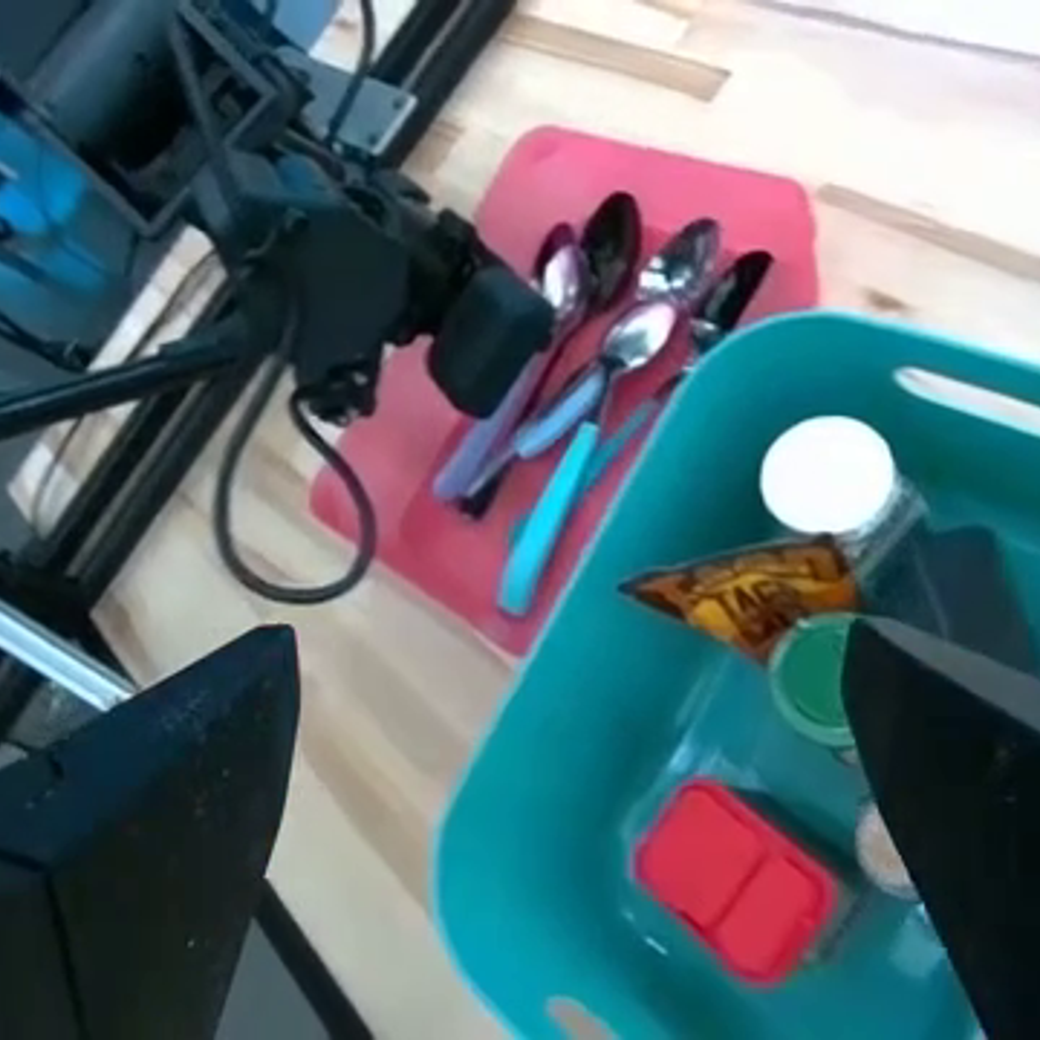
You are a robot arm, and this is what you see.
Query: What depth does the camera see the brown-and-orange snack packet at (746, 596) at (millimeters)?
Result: Looks like 364 mm.
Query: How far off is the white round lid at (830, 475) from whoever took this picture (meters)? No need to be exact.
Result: 0.33 m from the camera.
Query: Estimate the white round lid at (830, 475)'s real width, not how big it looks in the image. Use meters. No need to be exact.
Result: About 0.05 m, judging by the image.
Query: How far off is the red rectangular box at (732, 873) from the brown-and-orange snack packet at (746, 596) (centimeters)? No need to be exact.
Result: Straight line: 10 cm.
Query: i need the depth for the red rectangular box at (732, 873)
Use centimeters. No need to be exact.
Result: 33 cm from the camera.
